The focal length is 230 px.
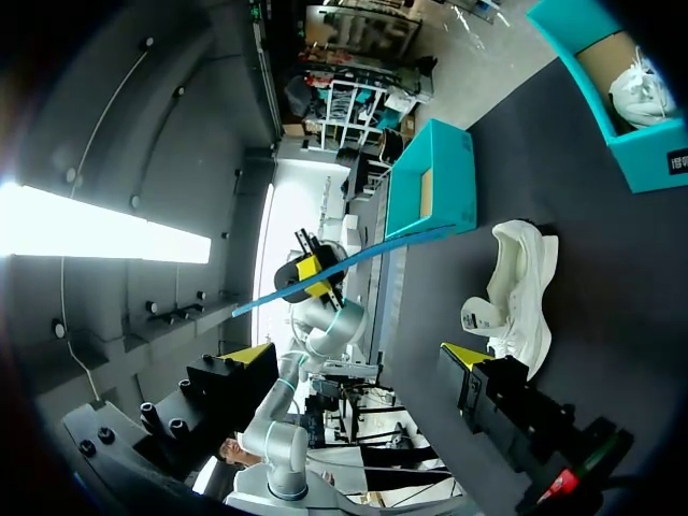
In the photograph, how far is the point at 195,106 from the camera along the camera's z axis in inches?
79.18

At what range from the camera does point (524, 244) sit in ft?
0.89

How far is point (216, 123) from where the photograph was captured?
2780mm

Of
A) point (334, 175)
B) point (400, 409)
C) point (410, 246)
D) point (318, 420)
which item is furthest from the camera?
point (334, 175)

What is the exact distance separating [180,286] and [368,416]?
159.99 inches

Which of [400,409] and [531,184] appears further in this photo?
[400,409]

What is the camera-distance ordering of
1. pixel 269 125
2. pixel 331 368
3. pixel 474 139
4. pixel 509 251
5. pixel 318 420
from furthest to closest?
pixel 269 125 > pixel 318 420 > pixel 331 368 > pixel 474 139 > pixel 509 251

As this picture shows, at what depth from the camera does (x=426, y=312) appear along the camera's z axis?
29.40 inches

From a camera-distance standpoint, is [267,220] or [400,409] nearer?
[400,409]

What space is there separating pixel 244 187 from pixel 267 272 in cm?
208.2

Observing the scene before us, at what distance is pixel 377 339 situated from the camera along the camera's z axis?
1.40 m

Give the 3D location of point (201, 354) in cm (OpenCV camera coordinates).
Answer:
(-317.5, 180.4, 349.7)

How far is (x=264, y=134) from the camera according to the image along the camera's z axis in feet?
13.23

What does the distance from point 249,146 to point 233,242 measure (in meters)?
2.31

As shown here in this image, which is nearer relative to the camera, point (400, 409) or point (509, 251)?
point (509, 251)

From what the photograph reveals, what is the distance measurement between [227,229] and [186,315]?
2440 mm

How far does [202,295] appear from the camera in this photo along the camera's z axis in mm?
3402

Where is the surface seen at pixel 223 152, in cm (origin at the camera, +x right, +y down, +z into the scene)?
(-262.3, -218.1, 339.8)

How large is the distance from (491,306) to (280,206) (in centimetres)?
511.3

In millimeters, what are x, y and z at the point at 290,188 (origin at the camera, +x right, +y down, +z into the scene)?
(-1563, -1753, 4832)

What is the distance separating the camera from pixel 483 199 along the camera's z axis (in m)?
0.49

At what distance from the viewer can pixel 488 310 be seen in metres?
0.31

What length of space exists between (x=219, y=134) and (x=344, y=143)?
2.69 metres
